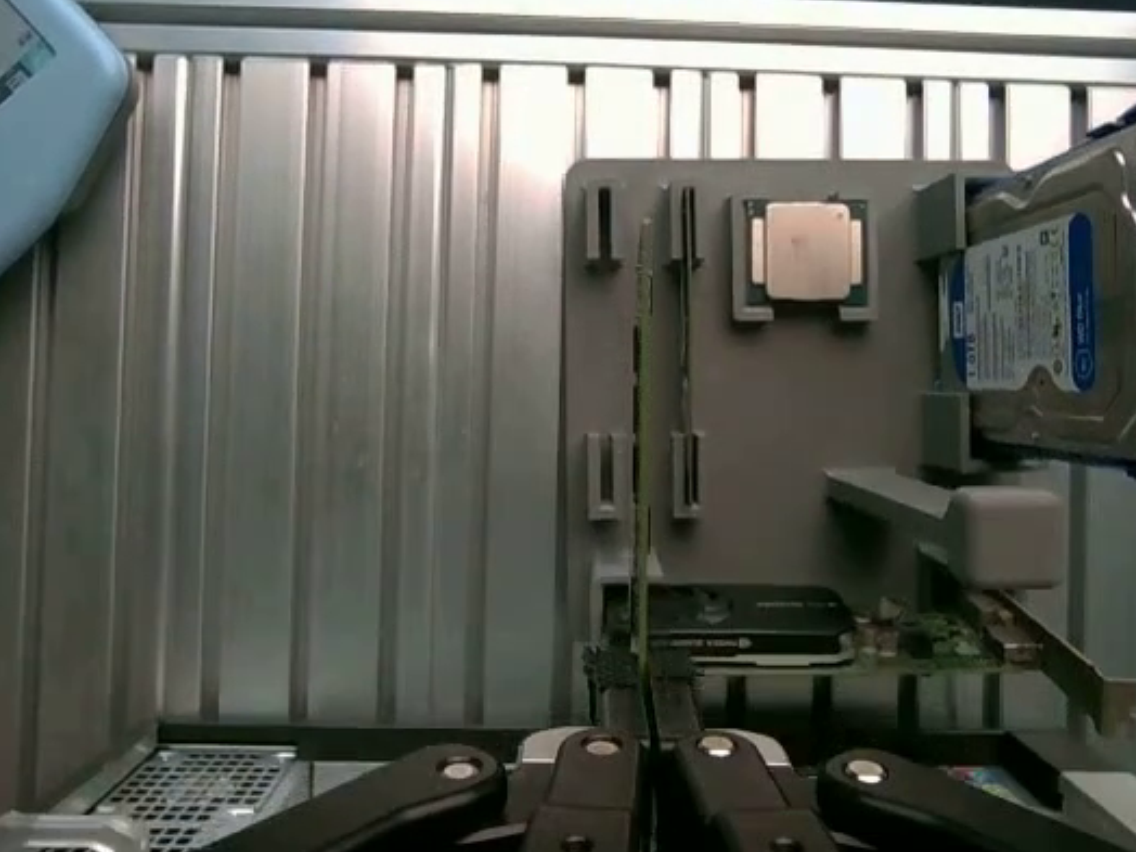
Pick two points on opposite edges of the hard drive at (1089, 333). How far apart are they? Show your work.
Real size ≈ 10.4 cm
Endpoints: (1085, 460), (1096, 139)
Size in the image = √((1096 - 1085)² + (460 - 139)²) = 321 px
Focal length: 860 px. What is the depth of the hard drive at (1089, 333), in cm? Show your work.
Depth = focal length · real size / size in the image = 860 · 10.4 / 321 = 27.9 cm
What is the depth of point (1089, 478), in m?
0.399
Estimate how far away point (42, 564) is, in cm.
37.9
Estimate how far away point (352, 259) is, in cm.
38.9
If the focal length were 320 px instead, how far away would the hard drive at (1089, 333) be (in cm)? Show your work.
Depth = focal length · real size / size in the image = 320 · 10.4 / 321 = 10.4 cm
